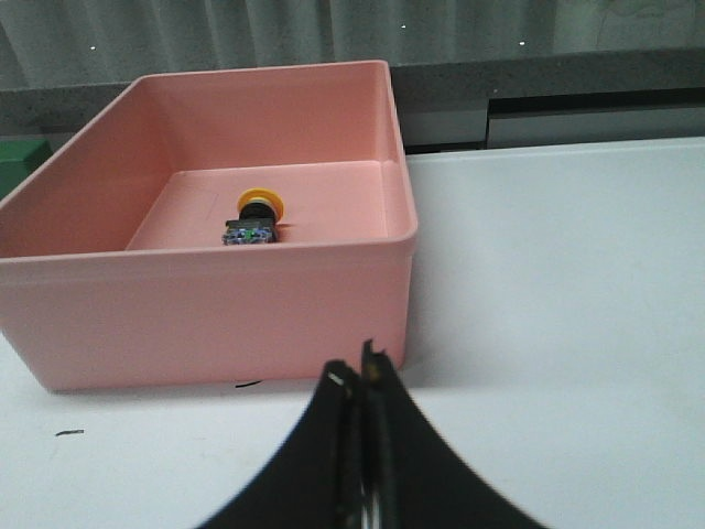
lens-to-pink bin at (221, 303) distance:
11in
forward distance from the jaw tips along the approach axis to the button at (255, 216):
12in
L/R of the pink bin at (221, 303) w.r.t. gripper:
left
the button at (255, 216) sideways correction:
left: 3in
